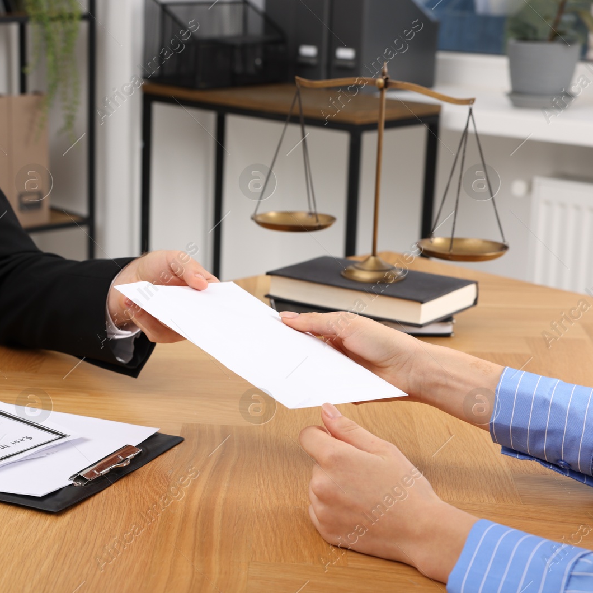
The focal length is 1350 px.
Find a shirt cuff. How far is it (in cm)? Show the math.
Location: (119, 336)
Edges: (108, 287), (126, 363)
Apparent span = √((126 - 108)² + (363 - 287)²) = 78 px
Real span ≈ 7.4 cm
Distance from the camera = focal length × real span / apparent span = 1350 × 7.4 / 78 = 128.1 cm
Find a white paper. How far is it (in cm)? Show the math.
Location: (260, 343)
Edges: (120, 284), (405, 394)
Apparent span = √((405 - 120)² + (394 - 284)²) = 305 px
Real span ≈ 24.5 cm
Distance from the camera = focal length × real span / apparent span = 1350 × 24.5 / 305 = 108.4 cm
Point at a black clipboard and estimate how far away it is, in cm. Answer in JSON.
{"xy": [84, 490], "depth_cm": 103.5}
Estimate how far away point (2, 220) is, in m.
1.458
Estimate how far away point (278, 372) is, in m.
1.055
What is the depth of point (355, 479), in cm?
99.3
